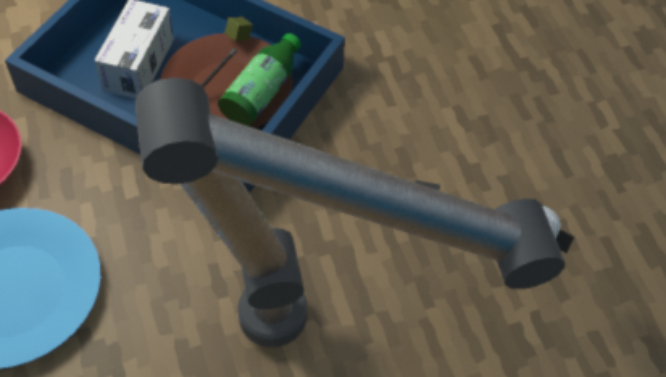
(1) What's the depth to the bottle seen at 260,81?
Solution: 4.6 feet or so.
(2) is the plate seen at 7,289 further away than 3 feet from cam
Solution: Yes
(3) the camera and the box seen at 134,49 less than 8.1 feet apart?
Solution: Yes
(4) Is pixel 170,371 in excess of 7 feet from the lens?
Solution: No
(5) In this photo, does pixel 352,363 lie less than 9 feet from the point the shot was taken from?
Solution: Yes
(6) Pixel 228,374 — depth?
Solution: I'd say 4.1 feet.
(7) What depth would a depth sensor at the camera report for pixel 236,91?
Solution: That's 4.6 feet.
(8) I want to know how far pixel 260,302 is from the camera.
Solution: I'd estimate 3.8 feet.
